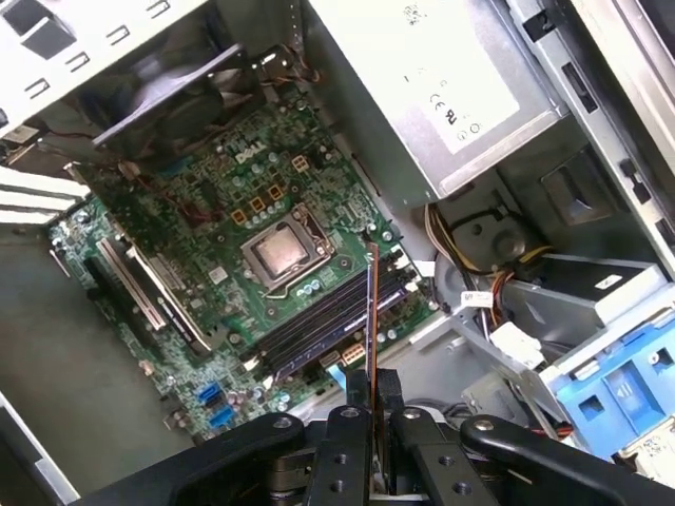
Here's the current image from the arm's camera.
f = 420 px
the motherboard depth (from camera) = 14.0 inches
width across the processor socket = 2.7 inches
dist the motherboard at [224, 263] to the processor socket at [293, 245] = 2.4 inches
